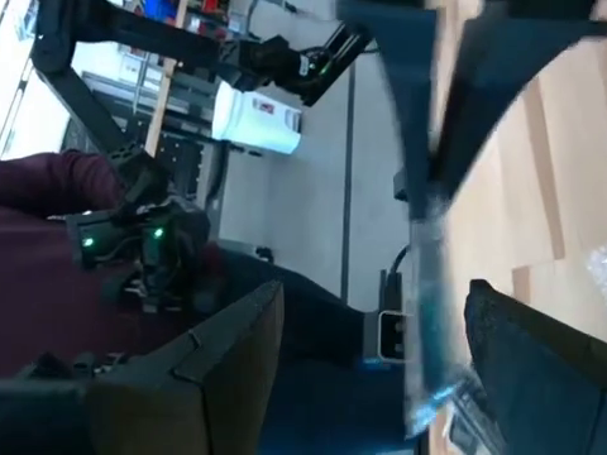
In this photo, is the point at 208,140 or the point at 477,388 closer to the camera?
the point at 477,388

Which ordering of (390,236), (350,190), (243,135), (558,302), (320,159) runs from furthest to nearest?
(243,135)
(320,159)
(350,190)
(390,236)
(558,302)

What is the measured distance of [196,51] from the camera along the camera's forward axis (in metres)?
0.644

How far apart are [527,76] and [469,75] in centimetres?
1.7

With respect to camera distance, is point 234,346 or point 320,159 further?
point 320,159

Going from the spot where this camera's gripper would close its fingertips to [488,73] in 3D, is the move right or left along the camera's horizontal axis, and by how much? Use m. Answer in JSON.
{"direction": "right", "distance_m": 0.035}

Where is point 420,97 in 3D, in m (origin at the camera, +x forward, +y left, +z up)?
(0.124, -0.036, 0.040)

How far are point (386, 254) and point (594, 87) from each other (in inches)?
59.45

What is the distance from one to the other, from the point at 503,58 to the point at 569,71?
23.8 cm

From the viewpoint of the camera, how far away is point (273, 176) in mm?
3340

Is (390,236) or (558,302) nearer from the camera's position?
(558,302)

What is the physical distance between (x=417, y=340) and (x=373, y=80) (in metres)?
2.240

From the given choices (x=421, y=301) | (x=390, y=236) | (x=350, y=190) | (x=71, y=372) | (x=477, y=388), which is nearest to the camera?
(x=421, y=301)

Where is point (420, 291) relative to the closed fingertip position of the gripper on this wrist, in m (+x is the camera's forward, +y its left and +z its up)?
(0.028, -0.021, -0.003)

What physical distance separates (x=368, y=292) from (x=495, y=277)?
5.030ft

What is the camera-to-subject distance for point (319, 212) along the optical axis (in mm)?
2444

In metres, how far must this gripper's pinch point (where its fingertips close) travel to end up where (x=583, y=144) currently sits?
0.249

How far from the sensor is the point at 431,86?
0.121 metres

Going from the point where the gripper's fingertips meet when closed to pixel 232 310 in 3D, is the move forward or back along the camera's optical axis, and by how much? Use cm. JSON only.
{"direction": "back", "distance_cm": 2.0}

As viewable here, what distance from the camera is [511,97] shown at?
4.72 inches

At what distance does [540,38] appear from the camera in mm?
103

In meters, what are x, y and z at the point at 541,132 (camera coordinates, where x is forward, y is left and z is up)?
(0.300, -0.184, 0.074)

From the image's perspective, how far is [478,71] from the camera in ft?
0.382

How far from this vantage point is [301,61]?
0.685 metres

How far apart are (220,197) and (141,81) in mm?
1033

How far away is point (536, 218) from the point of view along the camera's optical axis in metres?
0.290

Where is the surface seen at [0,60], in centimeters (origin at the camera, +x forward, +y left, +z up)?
(412.9, 288.4, 160.4)
